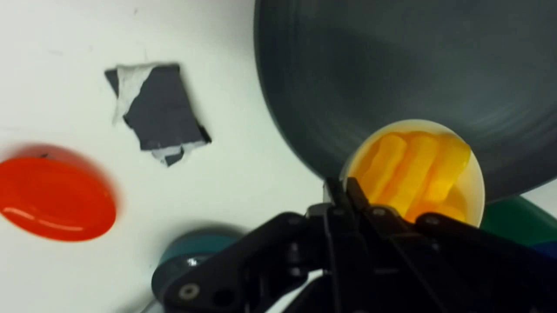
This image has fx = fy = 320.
Tell me: the red dish at (56, 200) or the white bowl at (473, 200), which is nearer the camera? Format: JSON
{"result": "white bowl"}
For this image, is the camera closer to pixel (318, 82) or not, when compared with pixel (468, 233)? Format: JSON
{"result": false}
At what distance from the camera does pixel (361, 87) appear? Give it in inches. Format: JSON
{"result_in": 8.7}
Range to pixel (382, 61)? Give it in inches. Format: JSON
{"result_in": 8.3}
What's the length of the vector from the white bowl at (473, 200) to pixel (189, 17)? Give it in inches. Format: JSON
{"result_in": 7.7}
Pixel (518, 67) — depth? Give it in inches. Format: JSON
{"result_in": 8.5}
What distance separates pixel (468, 233) from the red dish at (56, 200)? Give it in inches. Format: JSON
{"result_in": 11.6}
